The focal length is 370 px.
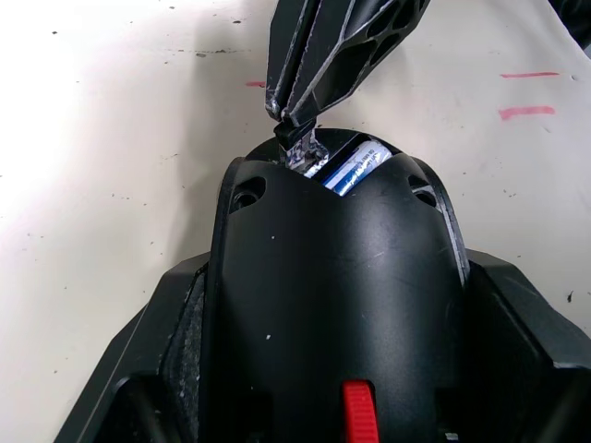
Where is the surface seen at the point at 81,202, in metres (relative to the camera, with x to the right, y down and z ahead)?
(-0.066, -0.006, 0.110)

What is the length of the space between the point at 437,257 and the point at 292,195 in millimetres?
35

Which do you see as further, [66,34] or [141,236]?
[66,34]

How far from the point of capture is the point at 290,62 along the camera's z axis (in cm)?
8.1

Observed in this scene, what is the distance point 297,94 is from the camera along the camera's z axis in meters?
0.083

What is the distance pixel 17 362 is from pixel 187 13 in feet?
0.476

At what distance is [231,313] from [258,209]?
0.024m

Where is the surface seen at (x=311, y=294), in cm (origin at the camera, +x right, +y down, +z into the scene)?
(0.3, 1.4, 7.2)

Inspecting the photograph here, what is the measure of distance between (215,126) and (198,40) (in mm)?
50

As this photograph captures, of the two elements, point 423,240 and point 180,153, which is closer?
point 423,240

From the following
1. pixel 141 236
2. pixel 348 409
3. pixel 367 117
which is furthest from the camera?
pixel 367 117

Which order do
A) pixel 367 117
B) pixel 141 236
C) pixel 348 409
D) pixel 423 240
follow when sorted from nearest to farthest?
pixel 348 409 → pixel 423 240 → pixel 141 236 → pixel 367 117

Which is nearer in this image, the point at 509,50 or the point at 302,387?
the point at 302,387

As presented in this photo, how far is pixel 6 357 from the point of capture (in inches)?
3.47

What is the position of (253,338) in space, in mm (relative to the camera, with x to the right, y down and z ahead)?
(-8, 22, 69)

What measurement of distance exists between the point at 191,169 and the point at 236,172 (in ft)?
0.097

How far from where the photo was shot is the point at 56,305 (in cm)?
9.4

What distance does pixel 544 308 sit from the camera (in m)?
0.064

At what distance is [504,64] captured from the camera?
0.462 ft

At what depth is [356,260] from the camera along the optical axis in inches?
2.98

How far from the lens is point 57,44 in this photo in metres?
0.147

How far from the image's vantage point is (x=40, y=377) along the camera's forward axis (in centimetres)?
8.6

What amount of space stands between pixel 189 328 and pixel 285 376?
20mm
